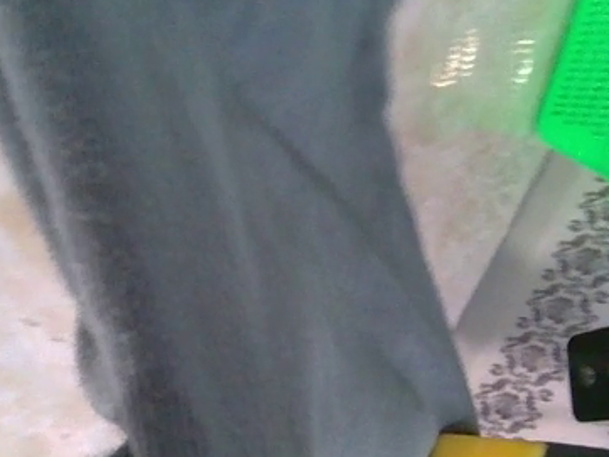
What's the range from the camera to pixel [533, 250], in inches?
Looks like 30.1in.

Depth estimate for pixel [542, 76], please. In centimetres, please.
57.9cm.

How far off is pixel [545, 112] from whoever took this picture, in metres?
I'd say 0.602m.

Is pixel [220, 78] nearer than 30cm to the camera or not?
yes

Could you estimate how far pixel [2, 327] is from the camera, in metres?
Around 0.218m.

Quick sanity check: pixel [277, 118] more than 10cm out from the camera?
yes

